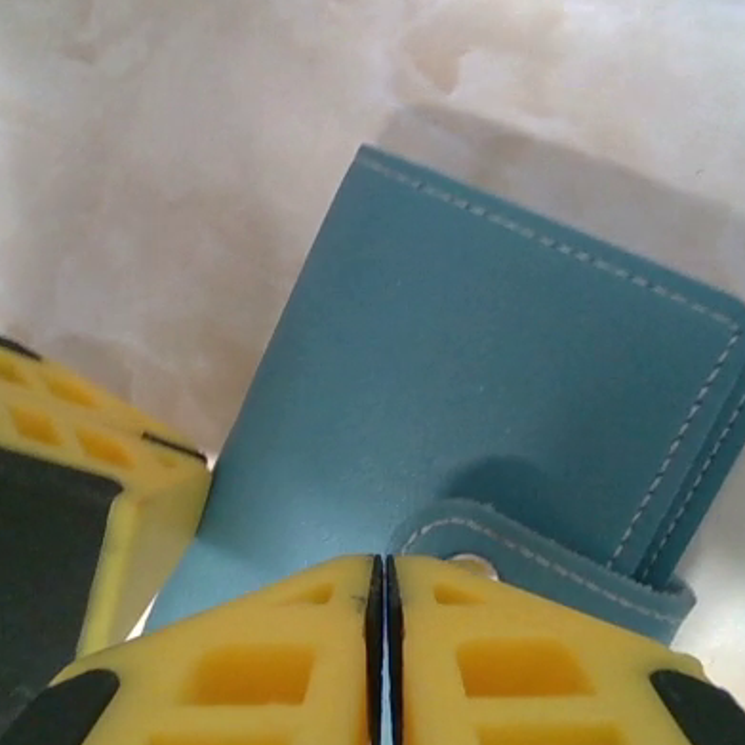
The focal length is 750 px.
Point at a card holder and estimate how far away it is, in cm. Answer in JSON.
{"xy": [484, 382], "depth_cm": 12.1}
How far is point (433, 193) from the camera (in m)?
0.128
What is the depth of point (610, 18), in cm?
13.1
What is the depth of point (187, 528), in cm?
13.0
